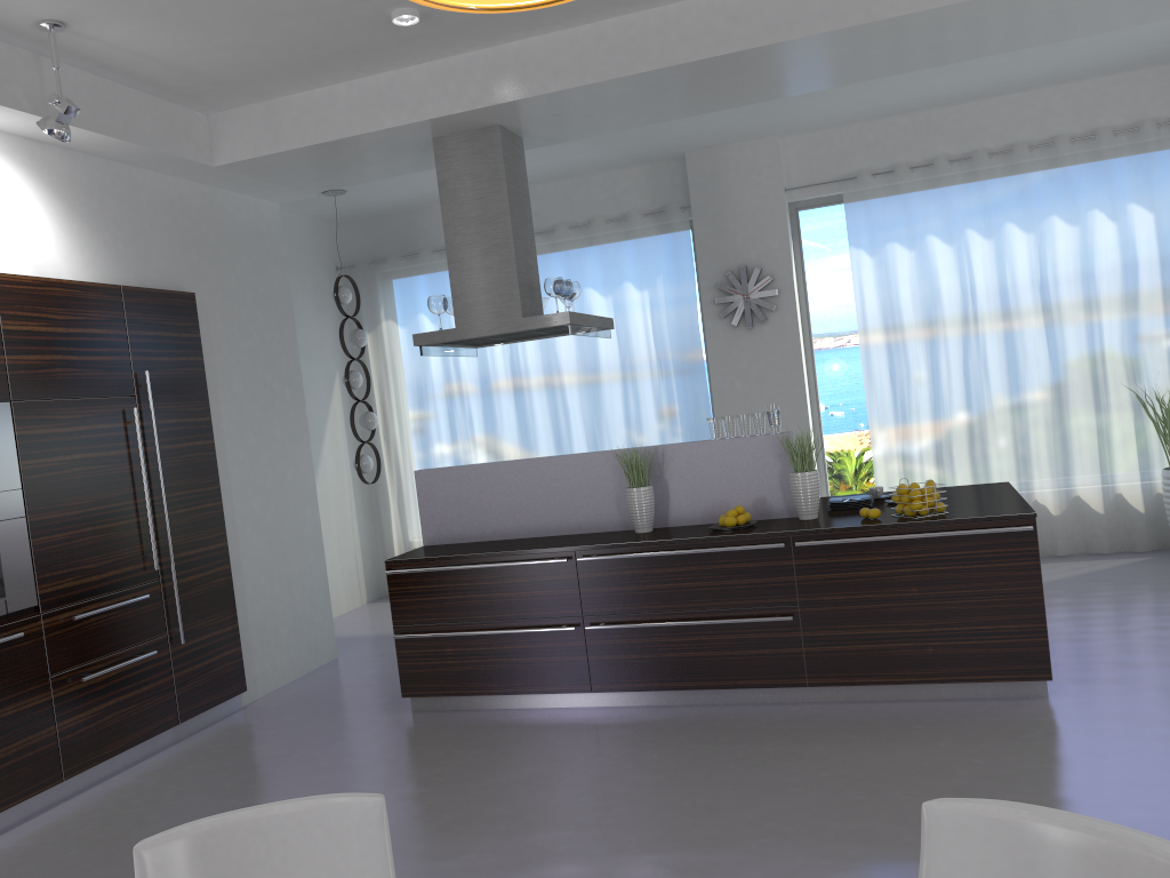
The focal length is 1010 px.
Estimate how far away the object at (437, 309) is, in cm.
609.5
